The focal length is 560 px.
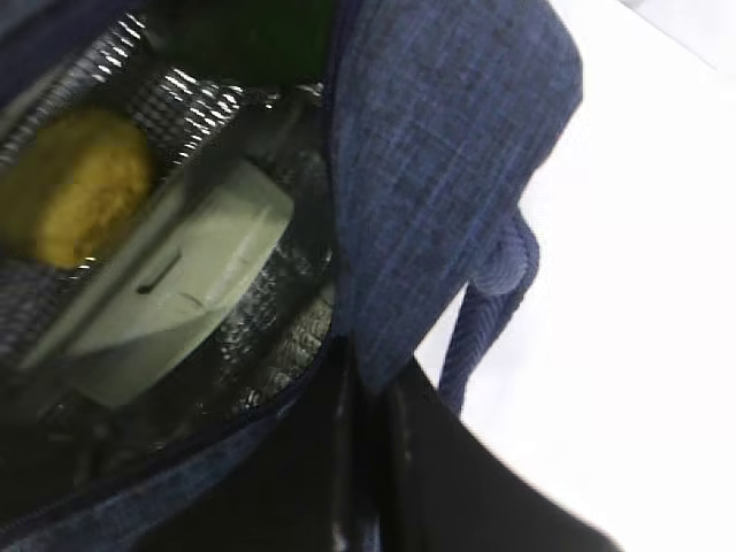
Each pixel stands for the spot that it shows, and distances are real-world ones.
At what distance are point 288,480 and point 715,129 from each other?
0.428 meters

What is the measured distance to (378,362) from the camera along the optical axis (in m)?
0.102

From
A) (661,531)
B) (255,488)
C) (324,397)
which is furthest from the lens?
(661,531)

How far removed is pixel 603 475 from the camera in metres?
0.359

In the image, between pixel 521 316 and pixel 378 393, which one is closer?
pixel 378 393

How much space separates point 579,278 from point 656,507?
153mm

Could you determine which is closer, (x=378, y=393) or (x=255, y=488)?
(x=255, y=488)

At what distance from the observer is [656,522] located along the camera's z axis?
0.361 m

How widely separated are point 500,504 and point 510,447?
0.310 m

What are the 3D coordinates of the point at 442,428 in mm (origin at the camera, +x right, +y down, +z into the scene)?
(10, 25, 82)

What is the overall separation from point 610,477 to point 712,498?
0.241 ft

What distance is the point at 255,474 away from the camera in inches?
2.77

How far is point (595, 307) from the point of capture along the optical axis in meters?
0.369

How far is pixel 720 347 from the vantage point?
380 millimetres

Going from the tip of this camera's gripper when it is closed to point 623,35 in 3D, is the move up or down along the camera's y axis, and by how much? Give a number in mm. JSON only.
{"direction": "up", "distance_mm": 177}

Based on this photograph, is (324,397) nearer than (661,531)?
Yes

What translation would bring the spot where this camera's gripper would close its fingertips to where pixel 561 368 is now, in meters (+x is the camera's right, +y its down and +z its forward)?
(0.123, 0.047, 0.241)

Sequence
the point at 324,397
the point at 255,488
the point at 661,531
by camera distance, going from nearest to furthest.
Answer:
the point at 255,488 → the point at 324,397 → the point at 661,531

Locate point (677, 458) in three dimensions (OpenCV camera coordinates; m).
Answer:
(0.199, 0.131, 0.368)

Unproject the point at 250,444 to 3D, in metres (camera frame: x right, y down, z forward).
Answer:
(-0.028, 0.045, 0.133)

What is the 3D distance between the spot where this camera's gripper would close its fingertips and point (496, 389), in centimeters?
25.3

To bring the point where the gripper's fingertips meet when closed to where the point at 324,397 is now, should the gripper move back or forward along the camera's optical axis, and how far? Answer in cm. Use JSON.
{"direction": "back", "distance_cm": 3.1}

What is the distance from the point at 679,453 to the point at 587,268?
133 mm

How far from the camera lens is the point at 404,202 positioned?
10.6cm

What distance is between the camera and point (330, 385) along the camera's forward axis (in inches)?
3.69

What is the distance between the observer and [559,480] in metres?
0.354

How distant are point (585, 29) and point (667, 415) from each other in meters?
0.263
